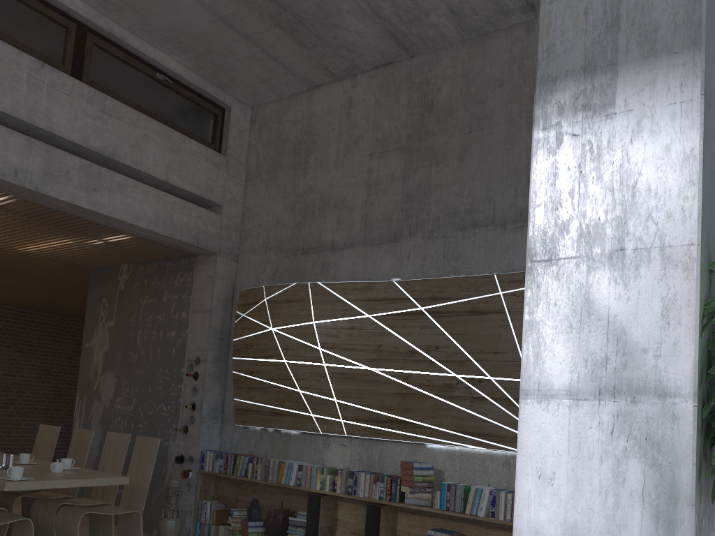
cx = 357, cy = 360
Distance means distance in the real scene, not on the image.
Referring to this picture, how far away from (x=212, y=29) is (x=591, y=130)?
5.44 m

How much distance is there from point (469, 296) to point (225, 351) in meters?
3.05

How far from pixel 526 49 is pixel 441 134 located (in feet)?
3.28

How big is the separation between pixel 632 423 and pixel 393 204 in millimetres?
4932

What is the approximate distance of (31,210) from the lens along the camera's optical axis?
587 centimetres

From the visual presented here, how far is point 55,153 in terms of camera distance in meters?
5.43

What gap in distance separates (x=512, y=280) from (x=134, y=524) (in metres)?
3.98

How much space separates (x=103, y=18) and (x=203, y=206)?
6.77 feet

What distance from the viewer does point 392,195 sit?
6.07 meters

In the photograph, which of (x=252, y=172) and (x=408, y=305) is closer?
(x=408, y=305)

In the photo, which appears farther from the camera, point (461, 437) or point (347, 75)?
point (347, 75)

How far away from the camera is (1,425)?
12.6 metres

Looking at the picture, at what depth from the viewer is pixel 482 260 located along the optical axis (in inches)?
214

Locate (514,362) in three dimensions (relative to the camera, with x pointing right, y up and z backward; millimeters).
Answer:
(1312, -20, -5124)

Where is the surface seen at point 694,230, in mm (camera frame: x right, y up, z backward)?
(770, 296, -1400)

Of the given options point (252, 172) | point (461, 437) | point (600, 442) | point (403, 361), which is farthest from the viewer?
point (252, 172)

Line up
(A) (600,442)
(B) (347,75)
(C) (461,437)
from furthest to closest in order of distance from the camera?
(B) (347,75), (C) (461,437), (A) (600,442)

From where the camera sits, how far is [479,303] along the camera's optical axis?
211 inches

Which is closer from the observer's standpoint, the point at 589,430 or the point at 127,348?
the point at 589,430

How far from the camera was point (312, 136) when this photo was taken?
22.2 ft

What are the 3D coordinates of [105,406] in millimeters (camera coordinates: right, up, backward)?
(-3240, -595, -7860)

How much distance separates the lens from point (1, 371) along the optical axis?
12.6 metres

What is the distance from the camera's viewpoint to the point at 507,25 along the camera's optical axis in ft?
18.1
